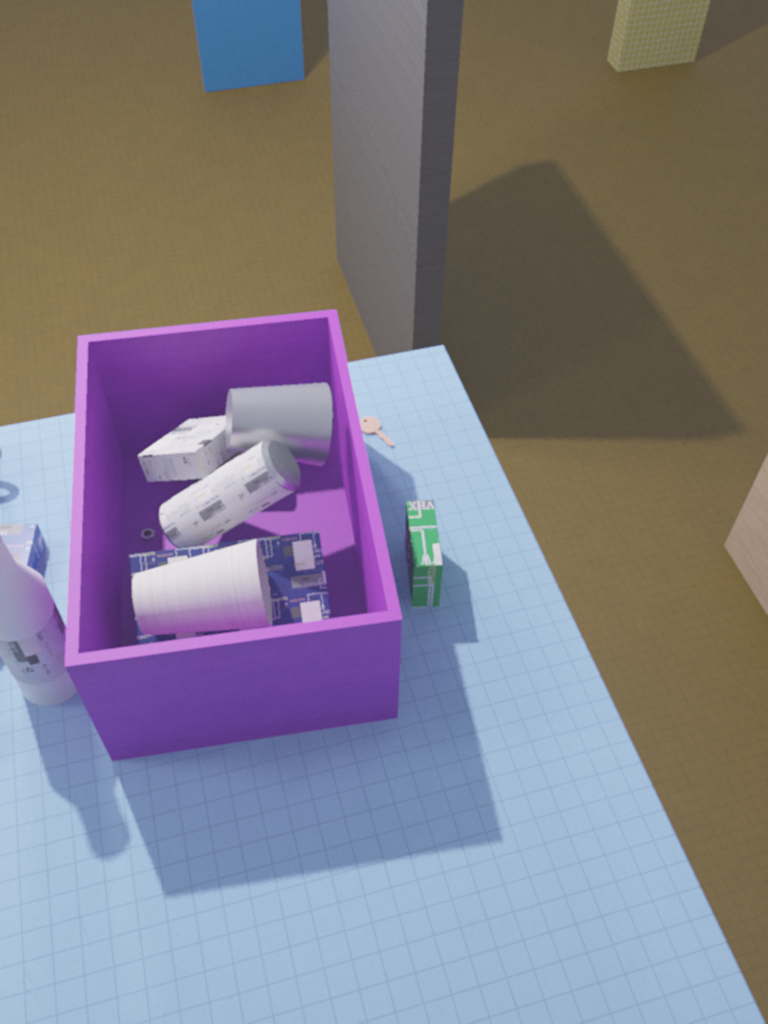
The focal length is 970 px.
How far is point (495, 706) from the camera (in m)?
0.90
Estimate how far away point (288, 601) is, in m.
0.89
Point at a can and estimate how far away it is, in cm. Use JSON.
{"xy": [230, 495], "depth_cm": 86.5}
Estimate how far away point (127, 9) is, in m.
3.73
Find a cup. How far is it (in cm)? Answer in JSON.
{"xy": [281, 419], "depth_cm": 88.4}
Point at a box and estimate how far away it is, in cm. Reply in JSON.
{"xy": [423, 553], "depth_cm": 92.3}
